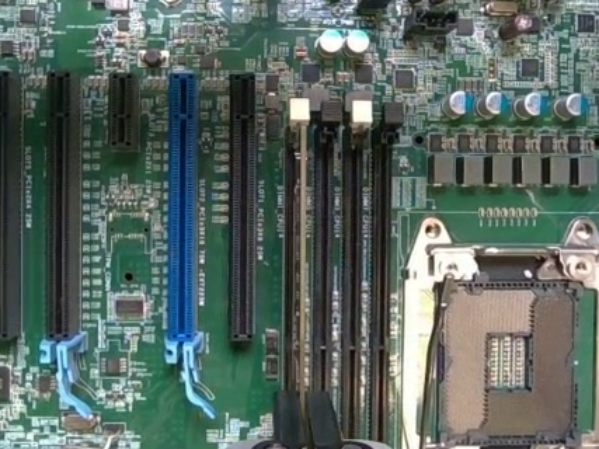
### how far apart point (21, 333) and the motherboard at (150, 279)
4.9cm.

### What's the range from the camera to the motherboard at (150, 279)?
19.3cm.

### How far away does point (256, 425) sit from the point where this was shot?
19.9cm.

